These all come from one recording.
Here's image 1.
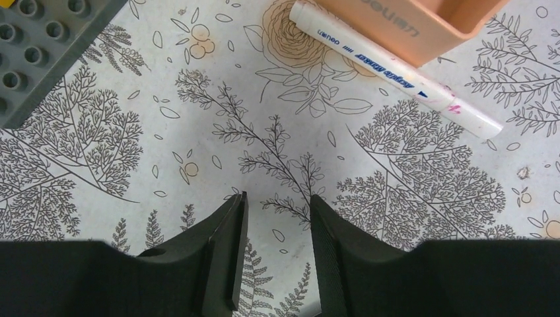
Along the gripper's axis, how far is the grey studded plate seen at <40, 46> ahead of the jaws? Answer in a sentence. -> The axial distance from the jaws to the grey studded plate seen at <40, 46> is 50 millimetres.
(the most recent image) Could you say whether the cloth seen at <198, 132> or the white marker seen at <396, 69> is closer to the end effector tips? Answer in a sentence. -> In the comparison of the cloth seen at <198, 132> and the white marker seen at <396, 69>, the gripper's nearest is the cloth.
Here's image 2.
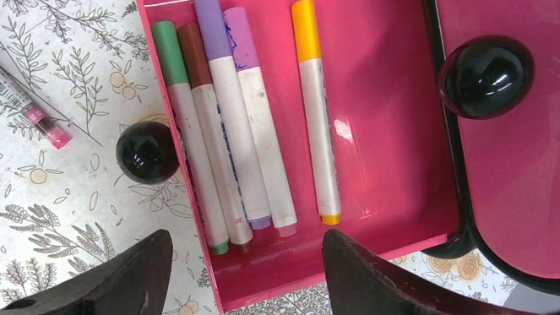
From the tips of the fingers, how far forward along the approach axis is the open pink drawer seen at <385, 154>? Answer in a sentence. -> In the pointing direction, the distance still to close between the jaws and the open pink drawer seen at <385, 154> is 78 millimetres.
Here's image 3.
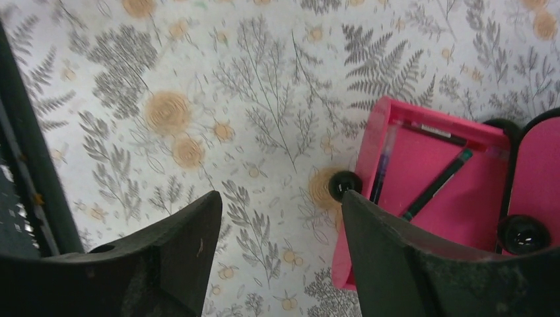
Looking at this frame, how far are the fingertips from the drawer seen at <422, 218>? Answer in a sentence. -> The gap from the gripper tips to the drawer seen at <422, 218> is around 198 millimetres.
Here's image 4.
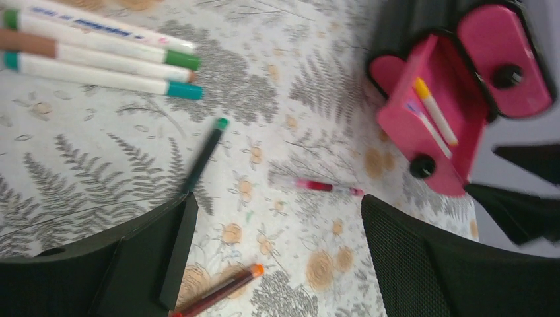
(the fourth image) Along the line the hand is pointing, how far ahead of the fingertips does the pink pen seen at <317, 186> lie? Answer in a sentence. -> Projected onto the approach axis, the distance from the fingertips to the pink pen seen at <317, 186> comes to 97 millimetres.
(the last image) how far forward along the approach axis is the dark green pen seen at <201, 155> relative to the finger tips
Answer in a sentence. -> The dark green pen seen at <201, 155> lies ahead of the gripper tips, along the gripper axis, by 73 millimetres.
